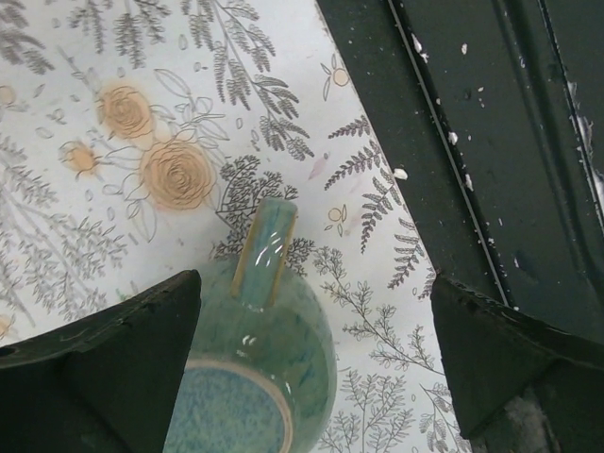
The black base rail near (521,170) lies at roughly 21 centimetres from the camera.
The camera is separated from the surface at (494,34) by 19 centimetres.
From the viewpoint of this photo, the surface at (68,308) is 26 centimetres away.
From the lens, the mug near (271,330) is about 17 centimetres away.
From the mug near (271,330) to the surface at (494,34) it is 18 centimetres.
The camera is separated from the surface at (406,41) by 20 centimetres.
